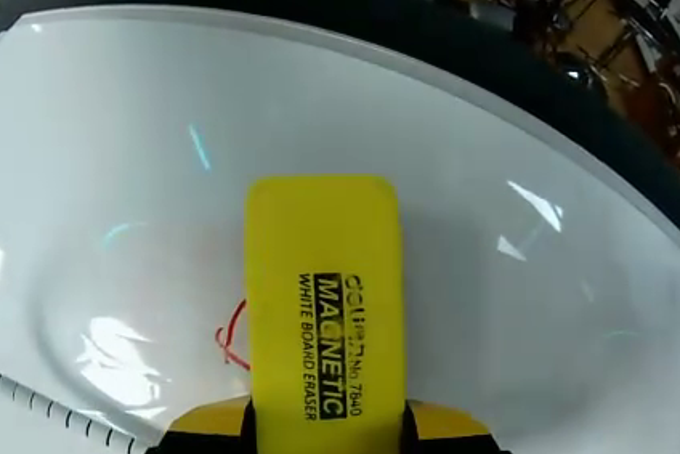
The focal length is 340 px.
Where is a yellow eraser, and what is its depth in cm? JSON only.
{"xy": [323, 233], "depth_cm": 9.5}
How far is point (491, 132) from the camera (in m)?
0.152
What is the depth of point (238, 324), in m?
0.126
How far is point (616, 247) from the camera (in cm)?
14.7
